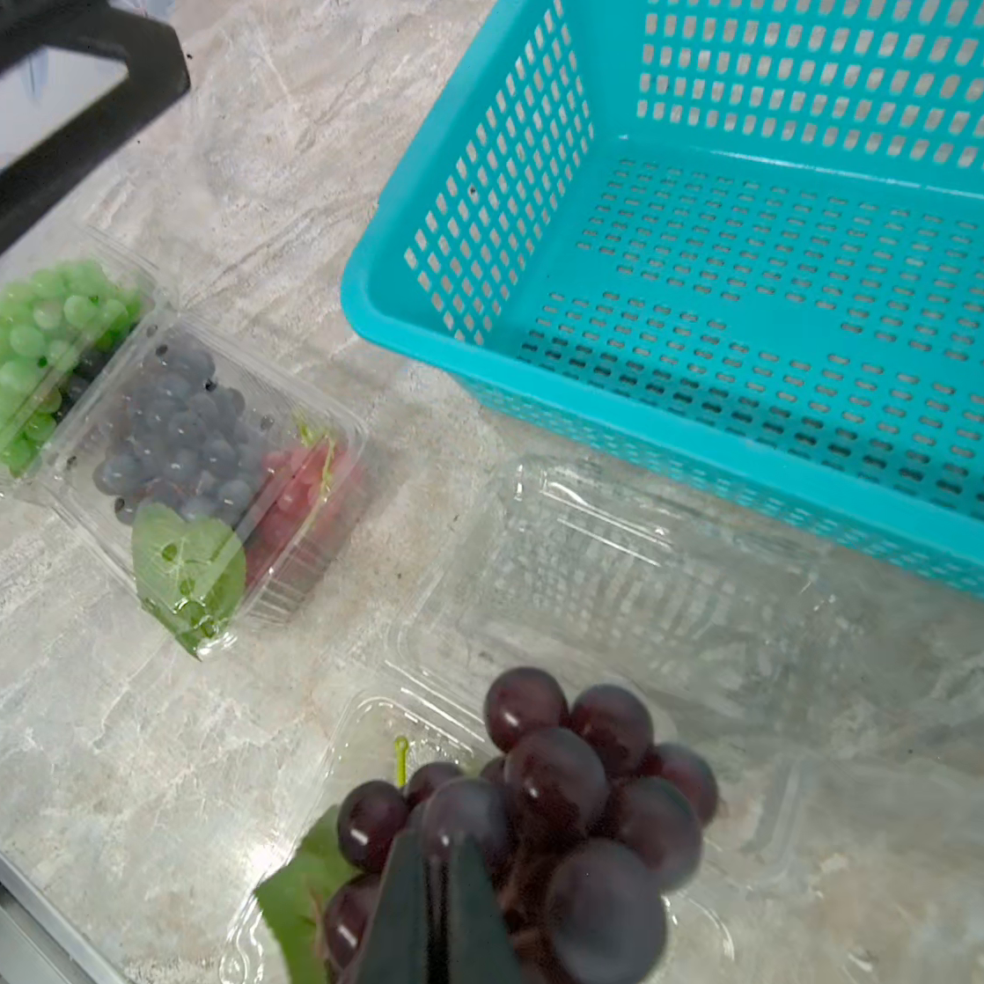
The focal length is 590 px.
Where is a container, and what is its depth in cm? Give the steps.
Pixel: (207, 471)
Edges: (88, 399), (324, 571)
Span in pixels = sqrt((324 - 88)**2 + (571 - 399)**2) = 292 px
True span ~ 17.2 cm
Distance = focal length * true span / span in pixels = 590 * 17.2 / 292 = 34.8 cm
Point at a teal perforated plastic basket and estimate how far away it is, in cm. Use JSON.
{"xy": [899, 266], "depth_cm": 32.4}
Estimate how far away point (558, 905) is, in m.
0.09
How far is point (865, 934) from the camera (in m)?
0.25
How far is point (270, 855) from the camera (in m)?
0.32
